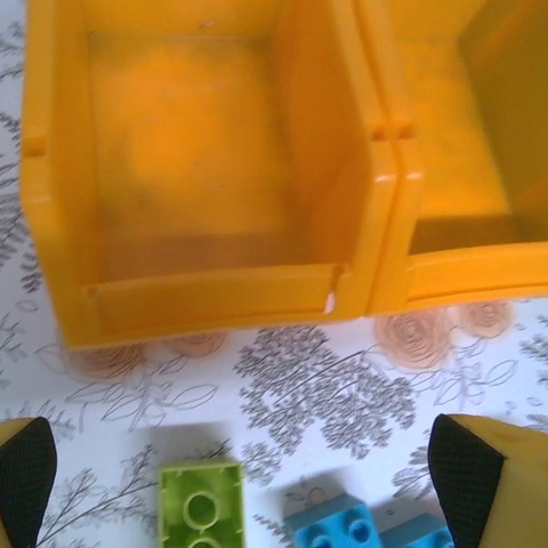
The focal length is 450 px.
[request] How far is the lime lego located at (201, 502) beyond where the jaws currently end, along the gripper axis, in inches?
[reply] 1.8
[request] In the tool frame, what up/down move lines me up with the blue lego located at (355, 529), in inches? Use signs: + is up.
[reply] -3.7
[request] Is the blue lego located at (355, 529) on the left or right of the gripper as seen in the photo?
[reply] right
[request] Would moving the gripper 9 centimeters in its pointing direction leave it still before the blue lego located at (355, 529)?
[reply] No.
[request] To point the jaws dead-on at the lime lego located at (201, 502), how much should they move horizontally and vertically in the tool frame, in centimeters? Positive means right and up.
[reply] (-1.4, -8.2)
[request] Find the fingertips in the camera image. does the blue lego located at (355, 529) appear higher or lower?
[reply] Lower.
